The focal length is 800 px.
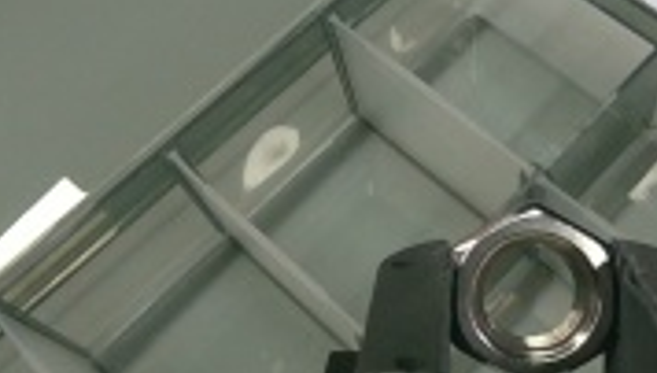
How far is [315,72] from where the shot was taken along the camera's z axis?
217 millimetres

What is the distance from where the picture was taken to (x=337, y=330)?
0.191 meters

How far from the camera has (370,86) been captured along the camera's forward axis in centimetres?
20.1

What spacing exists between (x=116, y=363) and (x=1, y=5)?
12.5 cm

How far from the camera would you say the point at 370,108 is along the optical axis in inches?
8.42

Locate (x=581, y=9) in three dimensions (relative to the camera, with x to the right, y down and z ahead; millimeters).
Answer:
(61, -43, 190)

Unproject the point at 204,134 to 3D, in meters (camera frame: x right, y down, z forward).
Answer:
(-0.027, -0.011, 0.194)

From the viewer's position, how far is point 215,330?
0.206 m

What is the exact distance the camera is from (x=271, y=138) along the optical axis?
0.723 ft

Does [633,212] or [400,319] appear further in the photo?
[633,212]

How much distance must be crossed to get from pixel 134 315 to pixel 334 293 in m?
0.051

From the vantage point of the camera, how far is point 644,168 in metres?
0.201

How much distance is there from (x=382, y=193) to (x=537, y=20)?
0.062 meters

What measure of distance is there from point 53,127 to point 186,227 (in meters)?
0.053

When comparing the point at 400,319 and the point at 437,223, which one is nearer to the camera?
the point at 400,319

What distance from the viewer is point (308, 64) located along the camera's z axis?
20.3 centimetres

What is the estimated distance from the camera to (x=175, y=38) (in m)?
0.249

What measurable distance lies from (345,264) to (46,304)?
69mm

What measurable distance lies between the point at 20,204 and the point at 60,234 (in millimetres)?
55

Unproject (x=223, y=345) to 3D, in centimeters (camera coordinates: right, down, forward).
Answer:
(-2.5, 4.0, 20.4)
